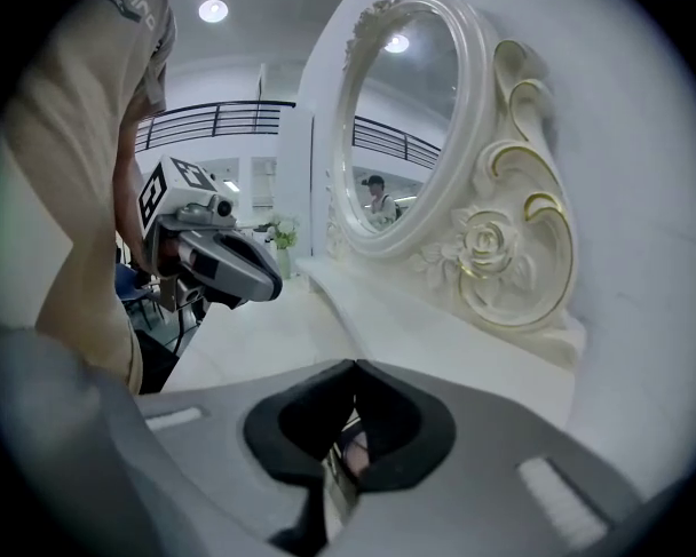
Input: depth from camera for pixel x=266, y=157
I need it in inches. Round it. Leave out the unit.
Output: 107
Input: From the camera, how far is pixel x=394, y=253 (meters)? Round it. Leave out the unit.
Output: 0.30
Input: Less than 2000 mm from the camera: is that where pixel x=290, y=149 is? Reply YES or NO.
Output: YES.
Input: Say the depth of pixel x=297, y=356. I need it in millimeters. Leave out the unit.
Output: 275
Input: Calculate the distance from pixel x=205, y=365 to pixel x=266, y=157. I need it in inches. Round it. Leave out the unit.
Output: 147
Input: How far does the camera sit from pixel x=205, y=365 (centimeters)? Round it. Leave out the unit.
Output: 23
